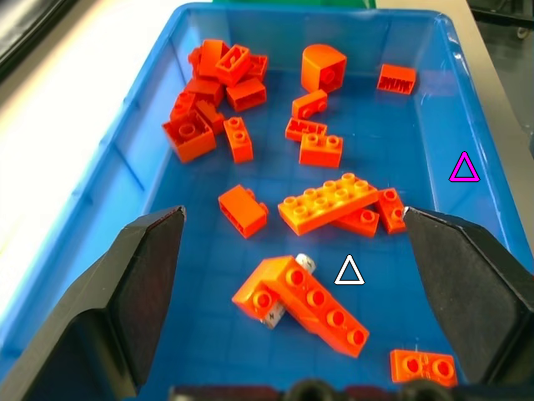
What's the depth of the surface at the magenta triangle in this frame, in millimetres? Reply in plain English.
Somewhere near 189 millimetres.
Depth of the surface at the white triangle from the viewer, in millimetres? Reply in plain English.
Looks like 198 millimetres.
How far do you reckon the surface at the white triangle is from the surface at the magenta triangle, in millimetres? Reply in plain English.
Roughly 89 millimetres.
